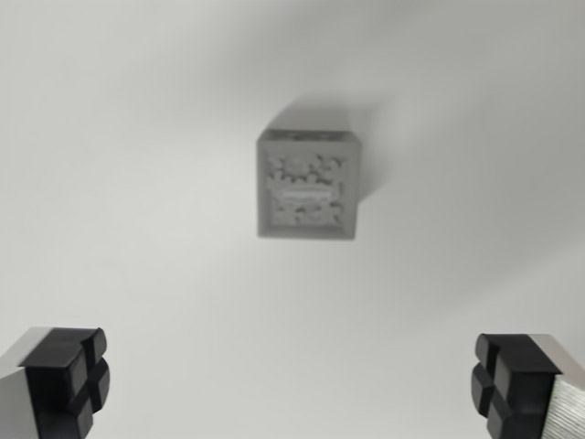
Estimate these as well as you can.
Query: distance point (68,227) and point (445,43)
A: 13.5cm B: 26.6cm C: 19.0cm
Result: B: 26.6cm
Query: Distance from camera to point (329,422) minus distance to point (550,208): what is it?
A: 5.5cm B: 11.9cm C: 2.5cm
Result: A: 5.5cm
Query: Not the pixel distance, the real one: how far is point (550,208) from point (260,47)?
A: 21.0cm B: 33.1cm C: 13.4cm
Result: A: 21.0cm
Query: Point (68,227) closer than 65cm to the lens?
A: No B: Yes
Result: B: Yes
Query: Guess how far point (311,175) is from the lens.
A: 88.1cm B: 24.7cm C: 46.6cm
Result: B: 24.7cm
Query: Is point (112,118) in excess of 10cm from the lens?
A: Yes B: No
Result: A: Yes
